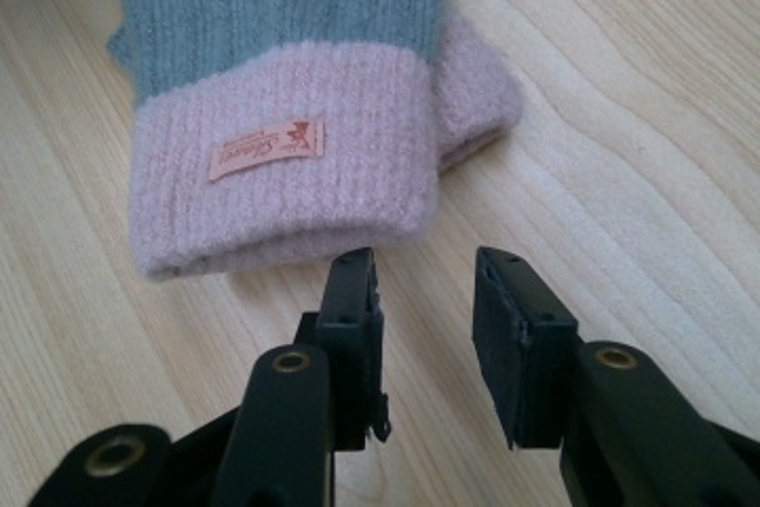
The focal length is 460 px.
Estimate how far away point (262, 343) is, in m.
0.137
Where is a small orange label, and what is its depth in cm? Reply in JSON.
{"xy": [267, 151], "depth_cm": 10.8}
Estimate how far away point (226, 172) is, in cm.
11.0
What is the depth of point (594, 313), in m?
0.130
